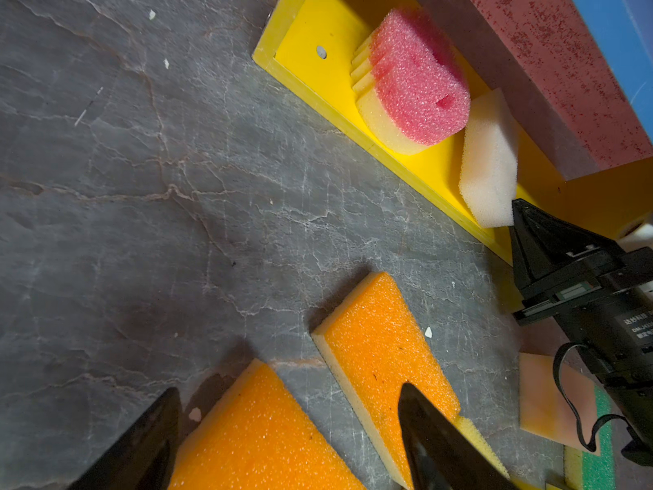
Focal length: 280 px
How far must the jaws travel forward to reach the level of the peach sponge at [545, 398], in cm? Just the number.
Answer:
11
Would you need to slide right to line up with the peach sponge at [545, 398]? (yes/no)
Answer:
Yes
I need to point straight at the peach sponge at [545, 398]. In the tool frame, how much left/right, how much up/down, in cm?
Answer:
right: 25; down: 16
